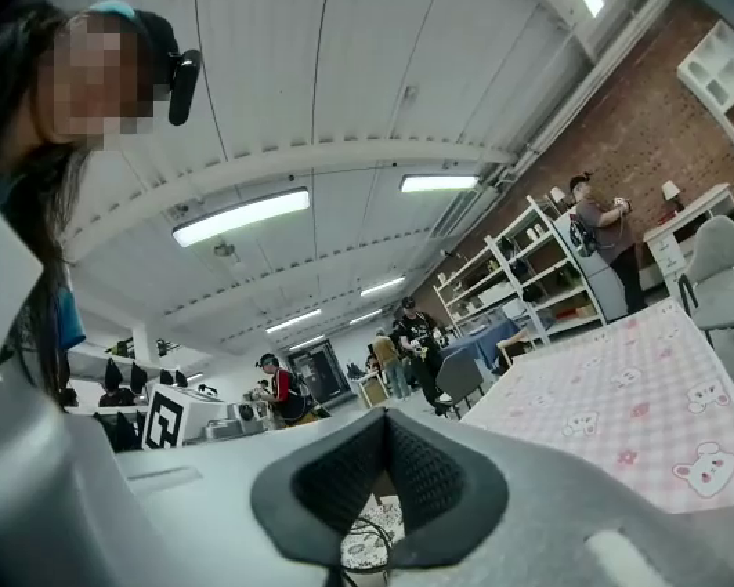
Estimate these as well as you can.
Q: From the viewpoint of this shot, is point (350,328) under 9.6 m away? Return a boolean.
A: True
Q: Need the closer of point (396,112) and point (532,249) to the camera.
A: Point (396,112).
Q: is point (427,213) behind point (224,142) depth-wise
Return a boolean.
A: True
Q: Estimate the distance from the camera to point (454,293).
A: Around 4.31 m.
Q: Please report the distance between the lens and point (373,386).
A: Around 4.98 m.
